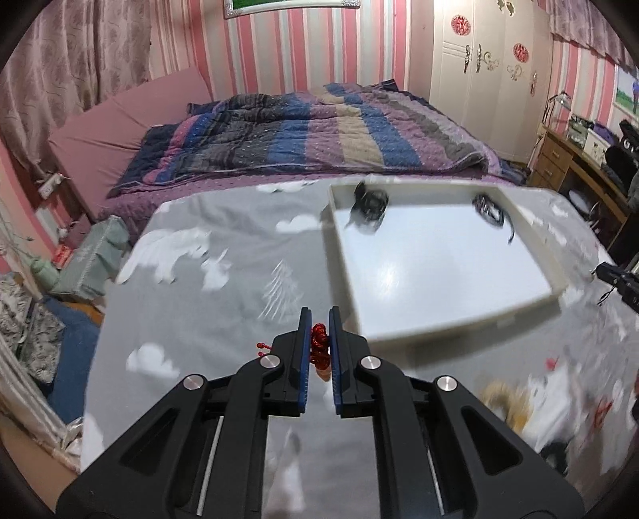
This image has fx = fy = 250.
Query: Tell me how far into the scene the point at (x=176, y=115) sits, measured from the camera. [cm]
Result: Somewhere near 157.7 cm.
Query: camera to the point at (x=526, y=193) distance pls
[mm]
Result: Its depth is about 412 mm.
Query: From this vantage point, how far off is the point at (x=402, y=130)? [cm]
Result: About 115.7 cm.
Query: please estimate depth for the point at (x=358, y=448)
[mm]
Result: The depth is 161 mm.
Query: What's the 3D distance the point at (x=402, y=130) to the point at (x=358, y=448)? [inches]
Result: About 53.8 in.
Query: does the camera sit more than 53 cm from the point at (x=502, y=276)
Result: no
